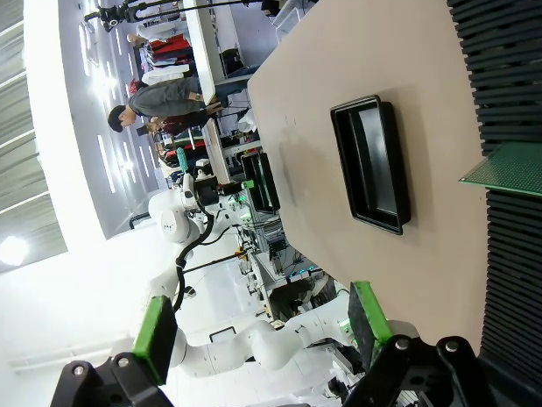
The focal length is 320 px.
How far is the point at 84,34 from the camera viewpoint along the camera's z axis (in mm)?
3999

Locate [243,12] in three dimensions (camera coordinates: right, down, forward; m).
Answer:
(-0.331, -2.275, 3.315)

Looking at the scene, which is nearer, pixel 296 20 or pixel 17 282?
pixel 296 20

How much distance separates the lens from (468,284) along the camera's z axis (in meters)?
0.328

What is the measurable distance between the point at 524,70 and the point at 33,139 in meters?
4.651

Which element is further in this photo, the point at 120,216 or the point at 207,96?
the point at 120,216

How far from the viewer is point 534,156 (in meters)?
0.173

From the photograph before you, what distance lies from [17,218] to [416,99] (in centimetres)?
479.3

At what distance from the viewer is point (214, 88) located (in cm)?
191.1

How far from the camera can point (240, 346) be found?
0.915m

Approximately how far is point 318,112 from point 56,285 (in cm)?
455.0

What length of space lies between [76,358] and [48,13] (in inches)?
197.78

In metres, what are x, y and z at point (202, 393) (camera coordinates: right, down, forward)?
(-0.748, 2.042, 2.953)

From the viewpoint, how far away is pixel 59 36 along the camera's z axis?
3.149 metres

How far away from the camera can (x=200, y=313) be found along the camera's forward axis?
10.050 ft

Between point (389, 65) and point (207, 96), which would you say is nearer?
point (389, 65)

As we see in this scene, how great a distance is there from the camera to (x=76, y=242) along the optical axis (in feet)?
12.096

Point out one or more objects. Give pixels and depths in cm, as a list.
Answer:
- thin green circuit board (515,164): 18.0 cm
